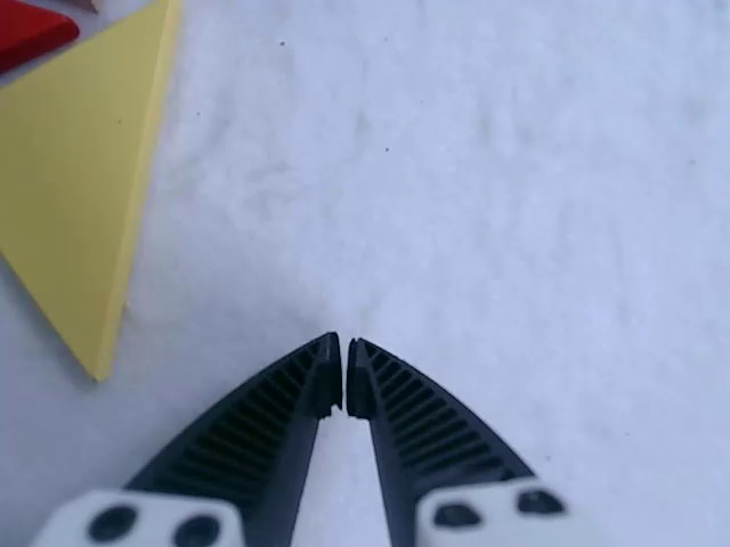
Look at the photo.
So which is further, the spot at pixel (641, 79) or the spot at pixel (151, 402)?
the spot at pixel (641, 79)
